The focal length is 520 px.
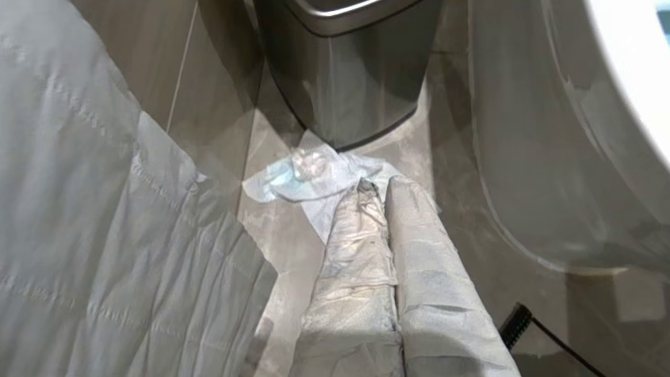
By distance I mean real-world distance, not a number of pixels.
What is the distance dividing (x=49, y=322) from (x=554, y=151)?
530 millimetres

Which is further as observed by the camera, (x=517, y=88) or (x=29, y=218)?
(x=517, y=88)

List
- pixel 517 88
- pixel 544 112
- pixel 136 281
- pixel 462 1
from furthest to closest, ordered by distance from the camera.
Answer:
pixel 462 1
pixel 517 88
pixel 544 112
pixel 136 281

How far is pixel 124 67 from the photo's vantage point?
0.414m

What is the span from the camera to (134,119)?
0.199 metres

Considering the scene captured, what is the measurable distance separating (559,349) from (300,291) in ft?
1.195

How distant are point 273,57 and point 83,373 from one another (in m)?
0.559

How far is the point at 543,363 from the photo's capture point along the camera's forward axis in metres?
0.676

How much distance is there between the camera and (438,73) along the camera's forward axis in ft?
2.816

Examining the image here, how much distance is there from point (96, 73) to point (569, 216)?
0.586 metres

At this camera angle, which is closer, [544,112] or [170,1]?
[170,1]

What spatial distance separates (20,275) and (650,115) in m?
0.337

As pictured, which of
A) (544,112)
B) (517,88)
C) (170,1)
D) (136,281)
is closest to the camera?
(136,281)

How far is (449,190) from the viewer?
77.4cm

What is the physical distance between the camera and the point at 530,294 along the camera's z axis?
71.4cm

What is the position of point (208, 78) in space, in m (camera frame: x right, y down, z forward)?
(-0.146, -0.126, 0.597)

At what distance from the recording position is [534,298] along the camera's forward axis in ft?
2.334

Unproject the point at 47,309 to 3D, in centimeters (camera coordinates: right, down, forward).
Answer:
(-8.8, 3.7, 15.2)

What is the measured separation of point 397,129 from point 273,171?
20.6 cm

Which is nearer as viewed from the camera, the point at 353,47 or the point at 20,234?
the point at 20,234

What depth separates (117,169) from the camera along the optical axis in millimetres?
186

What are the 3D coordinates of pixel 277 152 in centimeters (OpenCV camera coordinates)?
(-9.1, -5.6, 80.1)

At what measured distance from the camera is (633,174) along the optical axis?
33.5 centimetres
